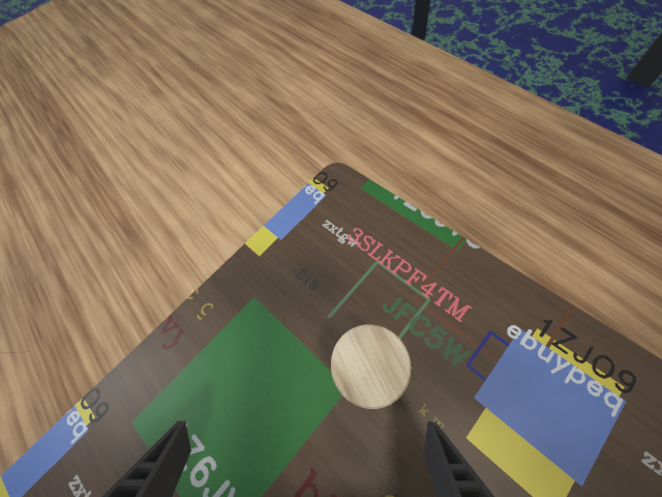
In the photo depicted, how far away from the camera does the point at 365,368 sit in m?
0.123

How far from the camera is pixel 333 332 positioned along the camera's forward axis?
19.0 centimetres

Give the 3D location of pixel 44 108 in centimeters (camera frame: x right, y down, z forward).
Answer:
(-29.4, -14.4, 32.3)

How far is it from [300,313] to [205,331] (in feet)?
0.203

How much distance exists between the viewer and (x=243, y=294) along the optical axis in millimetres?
208

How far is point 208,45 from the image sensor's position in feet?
1.109

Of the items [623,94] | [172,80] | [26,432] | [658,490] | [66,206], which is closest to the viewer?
[658,490]

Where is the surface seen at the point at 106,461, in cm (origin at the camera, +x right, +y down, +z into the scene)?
(-12.5, 11.8, 17.4)

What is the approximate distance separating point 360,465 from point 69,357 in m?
0.193

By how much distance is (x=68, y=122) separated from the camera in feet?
1.012

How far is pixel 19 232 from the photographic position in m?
0.254

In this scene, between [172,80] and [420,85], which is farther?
[172,80]

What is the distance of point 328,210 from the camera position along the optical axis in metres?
0.228

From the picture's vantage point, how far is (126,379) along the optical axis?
19.3 centimetres

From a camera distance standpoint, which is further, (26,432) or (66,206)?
(66,206)

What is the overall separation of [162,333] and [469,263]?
0.201 m

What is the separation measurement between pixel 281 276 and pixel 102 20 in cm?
42.8

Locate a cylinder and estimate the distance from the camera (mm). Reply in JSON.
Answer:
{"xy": [370, 367], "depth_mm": 123}
